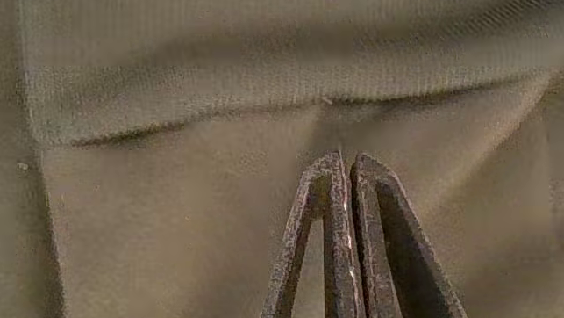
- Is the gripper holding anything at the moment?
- Nothing clearly gripped
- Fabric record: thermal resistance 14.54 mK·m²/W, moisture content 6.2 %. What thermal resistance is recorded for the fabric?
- 14.54 mK·m²/W
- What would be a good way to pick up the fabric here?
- Pinch a fold gently, then lift slowly
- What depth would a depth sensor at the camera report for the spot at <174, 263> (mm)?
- About 161mm.
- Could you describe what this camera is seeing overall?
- A greyish-brown fabric with a few folds and creases fills the view. Two dark, worn-looking gripper fingers reach in from the bottom edge, with their tips close together. The lighting is dim and the picture is slightly blurry.
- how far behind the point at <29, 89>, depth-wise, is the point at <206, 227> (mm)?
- About 23mm.
